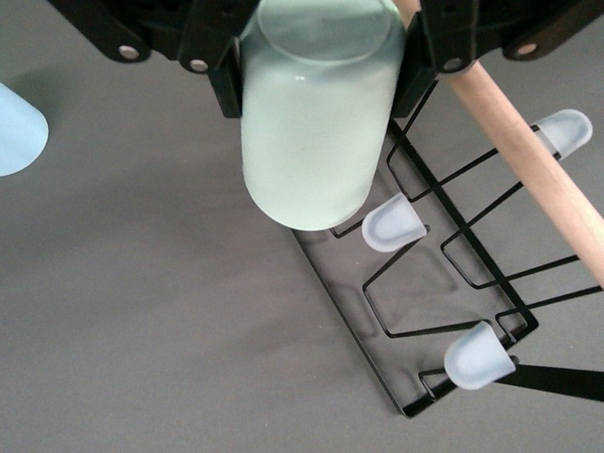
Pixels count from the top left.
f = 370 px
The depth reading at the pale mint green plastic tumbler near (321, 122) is 12.4 cm.
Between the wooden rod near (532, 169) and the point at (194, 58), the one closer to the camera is the point at (194, 58).
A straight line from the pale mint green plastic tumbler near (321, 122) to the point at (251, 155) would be 4.5 cm long.
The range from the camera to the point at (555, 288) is 30.4 cm.
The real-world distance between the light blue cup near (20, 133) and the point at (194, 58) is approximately 28.3 cm.
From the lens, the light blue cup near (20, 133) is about 30.3 cm away.
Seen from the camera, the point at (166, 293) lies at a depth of 29.4 cm.
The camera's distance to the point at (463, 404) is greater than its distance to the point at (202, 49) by 17.3 cm.
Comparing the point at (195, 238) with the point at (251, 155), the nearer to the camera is the point at (251, 155).
